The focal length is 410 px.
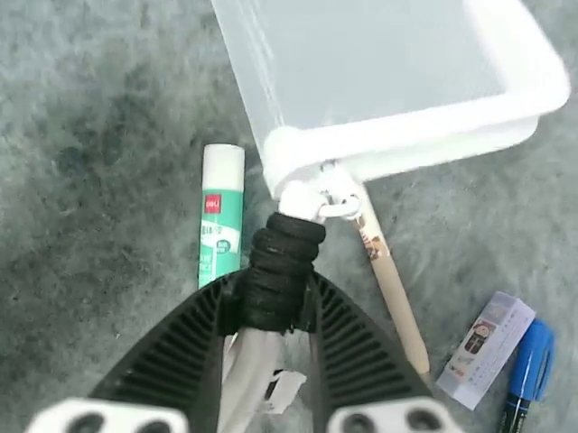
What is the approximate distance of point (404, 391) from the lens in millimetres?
84

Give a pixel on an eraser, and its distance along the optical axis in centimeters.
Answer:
(480, 347), 21.9 centimeters

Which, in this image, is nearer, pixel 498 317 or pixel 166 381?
pixel 166 381

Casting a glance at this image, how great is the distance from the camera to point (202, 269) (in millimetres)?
197

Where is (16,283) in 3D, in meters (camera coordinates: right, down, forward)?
(-0.139, 0.033, 0.201)

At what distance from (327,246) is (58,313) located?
0.14 meters

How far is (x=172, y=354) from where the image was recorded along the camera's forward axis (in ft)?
0.30

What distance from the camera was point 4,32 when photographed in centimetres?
21.3

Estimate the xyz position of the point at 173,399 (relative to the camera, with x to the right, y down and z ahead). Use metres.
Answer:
(-0.025, 0.036, 0.081)

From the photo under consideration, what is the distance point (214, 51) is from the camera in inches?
8.84

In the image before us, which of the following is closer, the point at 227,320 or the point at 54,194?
the point at 227,320

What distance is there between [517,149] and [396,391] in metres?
0.20

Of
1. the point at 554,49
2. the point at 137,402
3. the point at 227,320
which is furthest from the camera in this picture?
the point at 554,49

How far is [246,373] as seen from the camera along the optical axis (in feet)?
0.38

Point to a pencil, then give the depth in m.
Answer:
[391, 280], 0.210 m

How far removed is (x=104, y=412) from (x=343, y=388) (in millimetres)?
46

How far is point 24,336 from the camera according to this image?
199mm

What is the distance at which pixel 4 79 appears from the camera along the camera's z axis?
21.0 centimetres
